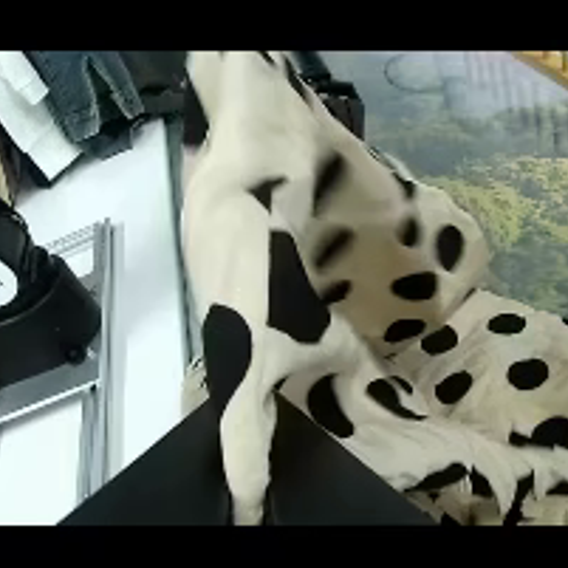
farther-by the surface at [154, 154] vs the surface at [450, 105]:
0.232 metres
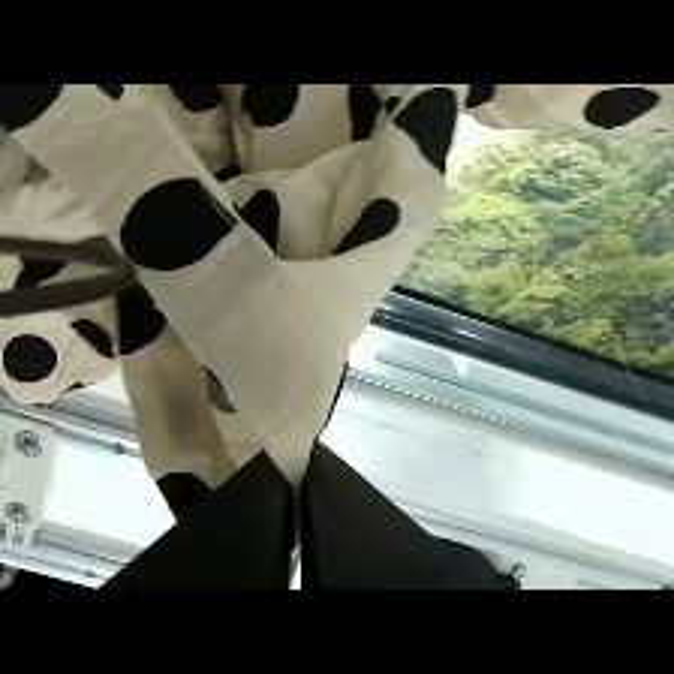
farther-by the surface at [645, 368] vs the surface at [497, 160]:
0.063 metres
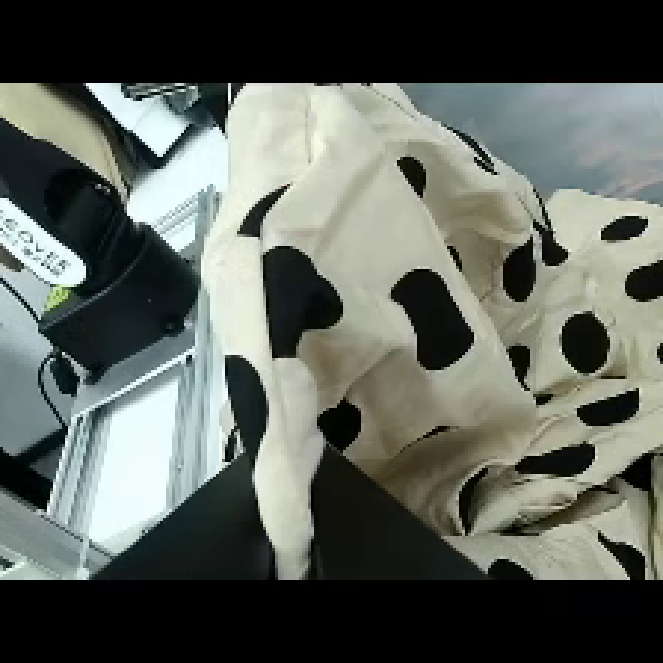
farther-by the surface at [205, 149] vs the surface at [90, 486]:
0.378 metres
